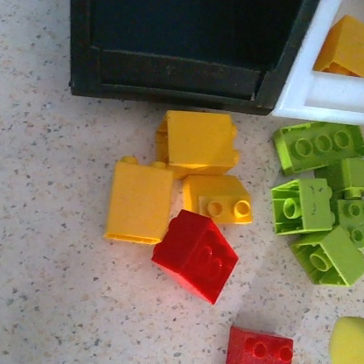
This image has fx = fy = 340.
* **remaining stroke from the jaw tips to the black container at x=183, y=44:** 189 millimeters
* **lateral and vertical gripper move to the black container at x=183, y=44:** right by 13 millimeters, then up by 68 millimeters
